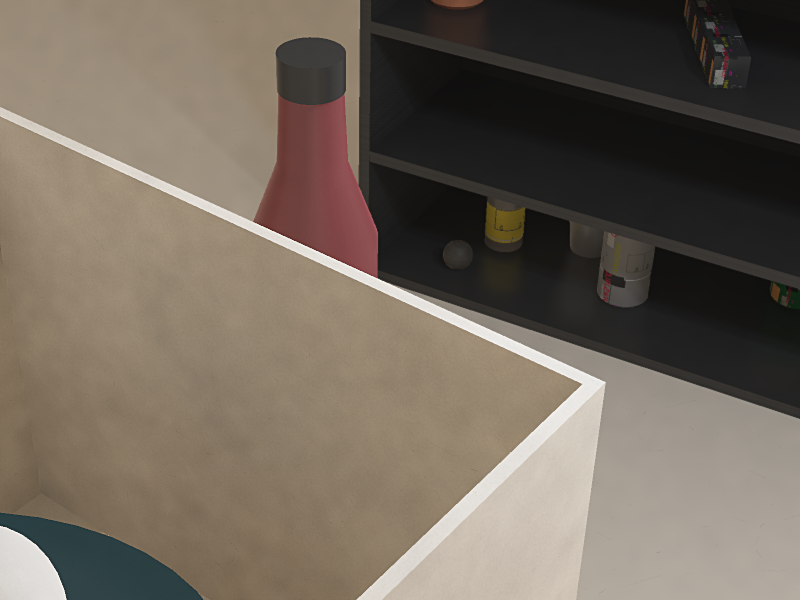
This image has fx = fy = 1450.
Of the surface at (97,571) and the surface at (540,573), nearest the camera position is the surface at (540,573).
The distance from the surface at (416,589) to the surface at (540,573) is 8.9 cm.
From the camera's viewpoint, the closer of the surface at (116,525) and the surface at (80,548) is the surface at (80,548).
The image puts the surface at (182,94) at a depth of 235.1 cm.
